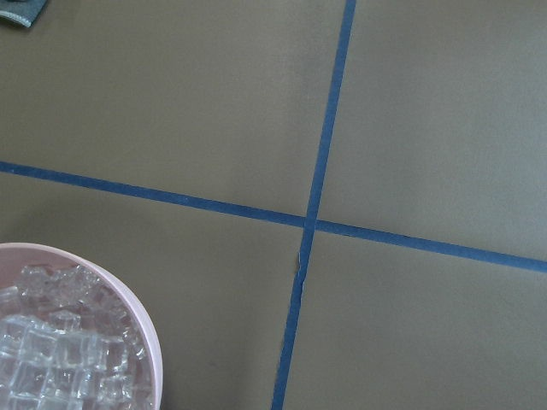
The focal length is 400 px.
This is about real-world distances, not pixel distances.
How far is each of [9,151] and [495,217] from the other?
46.4 centimetres

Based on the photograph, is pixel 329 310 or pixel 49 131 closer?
pixel 329 310

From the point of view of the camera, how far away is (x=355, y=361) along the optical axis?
34.9 centimetres

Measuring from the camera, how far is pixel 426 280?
356mm

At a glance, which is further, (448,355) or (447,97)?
(447,97)

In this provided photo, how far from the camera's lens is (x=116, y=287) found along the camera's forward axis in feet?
0.879

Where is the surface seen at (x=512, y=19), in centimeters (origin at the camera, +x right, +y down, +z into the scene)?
(23.3, -18.1, 38.6)

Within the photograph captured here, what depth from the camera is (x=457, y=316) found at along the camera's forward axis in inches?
13.84

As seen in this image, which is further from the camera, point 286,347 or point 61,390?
point 286,347

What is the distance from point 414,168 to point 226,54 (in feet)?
0.695

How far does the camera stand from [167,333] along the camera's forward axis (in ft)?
1.167

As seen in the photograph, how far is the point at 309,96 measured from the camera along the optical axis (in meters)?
0.381

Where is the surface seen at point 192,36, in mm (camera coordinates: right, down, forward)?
(-81, -167, 392)

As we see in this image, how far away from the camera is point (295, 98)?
381mm

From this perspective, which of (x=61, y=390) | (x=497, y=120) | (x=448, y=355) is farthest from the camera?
(x=497, y=120)

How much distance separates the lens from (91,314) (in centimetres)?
32.2

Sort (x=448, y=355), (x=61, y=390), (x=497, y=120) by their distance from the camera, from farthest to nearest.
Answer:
1. (x=497, y=120)
2. (x=448, y=355)
3. (x=61, y=390)

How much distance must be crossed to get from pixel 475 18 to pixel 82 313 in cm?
45.2

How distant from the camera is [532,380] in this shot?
34.3cm

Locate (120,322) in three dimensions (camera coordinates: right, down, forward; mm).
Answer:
(-123, 95, 316)

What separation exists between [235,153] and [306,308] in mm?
158

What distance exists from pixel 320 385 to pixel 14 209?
1.074 ft

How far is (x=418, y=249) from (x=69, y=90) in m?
0.367
